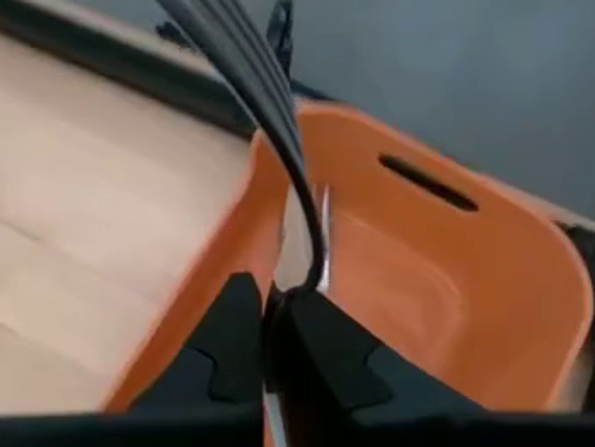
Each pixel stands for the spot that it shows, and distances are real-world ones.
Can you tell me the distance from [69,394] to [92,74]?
0.178 metres

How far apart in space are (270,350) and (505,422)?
57 millimetres

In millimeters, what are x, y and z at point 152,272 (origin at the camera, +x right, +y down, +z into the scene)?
(-76, 25, 284)

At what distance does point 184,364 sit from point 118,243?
0.231 metres

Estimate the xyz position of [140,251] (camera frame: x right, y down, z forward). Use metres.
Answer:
(-0.083, 0.015, 0.286)

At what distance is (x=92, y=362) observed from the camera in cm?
26.9

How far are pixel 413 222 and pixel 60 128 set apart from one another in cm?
19.6

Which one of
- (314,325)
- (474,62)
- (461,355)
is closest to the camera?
(314,325)

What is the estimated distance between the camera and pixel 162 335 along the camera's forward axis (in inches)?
9.03

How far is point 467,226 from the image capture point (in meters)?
0.253

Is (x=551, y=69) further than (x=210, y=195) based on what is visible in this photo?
Yes

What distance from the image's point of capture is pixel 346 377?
6.9cm

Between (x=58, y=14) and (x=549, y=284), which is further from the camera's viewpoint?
(x=58, y=14)

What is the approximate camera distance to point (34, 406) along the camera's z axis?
0.261 metres

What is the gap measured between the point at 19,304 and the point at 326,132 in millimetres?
179

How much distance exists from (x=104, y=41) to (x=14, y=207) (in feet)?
0.346

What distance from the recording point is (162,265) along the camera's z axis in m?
0.285

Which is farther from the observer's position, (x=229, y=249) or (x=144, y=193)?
(x=144, y=193)

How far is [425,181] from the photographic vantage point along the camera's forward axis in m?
0.248

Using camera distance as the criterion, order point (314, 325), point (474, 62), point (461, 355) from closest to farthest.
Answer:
point (314, 325)
point (461, 355)
point (474, 62)

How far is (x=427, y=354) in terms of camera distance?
11.31 inches

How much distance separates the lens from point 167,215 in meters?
0.292

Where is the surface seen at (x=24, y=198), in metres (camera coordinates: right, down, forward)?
(-0.150, -0.014, 0.285)
